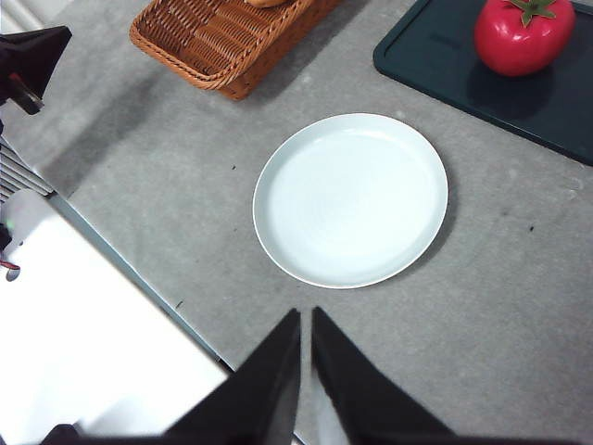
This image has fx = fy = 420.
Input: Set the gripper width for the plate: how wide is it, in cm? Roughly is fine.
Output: I'd put it at 18 centimetres.
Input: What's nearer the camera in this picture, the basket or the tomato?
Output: The tomato is nearer.
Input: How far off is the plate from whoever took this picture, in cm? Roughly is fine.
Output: 41 centimetres, roughly.
